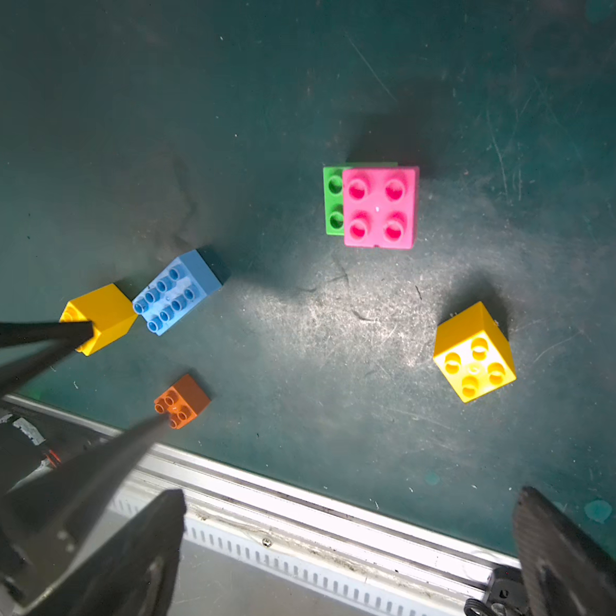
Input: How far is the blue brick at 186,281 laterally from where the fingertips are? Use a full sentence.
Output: The TCP must translate sideways to align with the blue brick at 186,281, by 111 mm to the left.
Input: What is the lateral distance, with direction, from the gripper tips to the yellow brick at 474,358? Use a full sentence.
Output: The sideways correction needed to align the end effector with the yellow brick at 474,358 is 70 mm to the right.
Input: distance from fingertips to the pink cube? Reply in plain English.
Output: Straight-line range from the fingertips to the pink cube: 117 mm.
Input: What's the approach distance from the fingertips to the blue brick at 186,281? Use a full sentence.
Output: Ignoring sideways offset, the blue brick at 186,281 is ahead of the fingertips along the tool axis by 169 mm.
